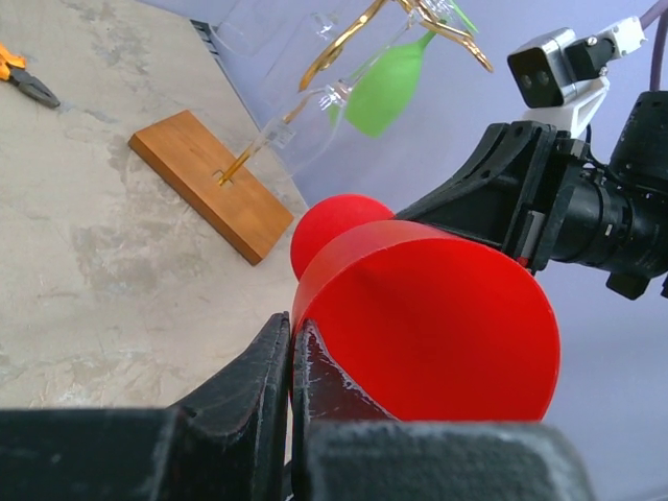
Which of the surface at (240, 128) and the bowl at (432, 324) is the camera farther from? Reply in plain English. That's the surface at (240, 128).
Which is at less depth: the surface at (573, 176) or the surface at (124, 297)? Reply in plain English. The closer one is the surface at (573, 176).
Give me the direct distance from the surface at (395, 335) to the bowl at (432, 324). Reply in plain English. I'd say 1.4 cm.
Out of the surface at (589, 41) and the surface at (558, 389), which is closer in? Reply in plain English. The nearer one is the surface at (589, 41).
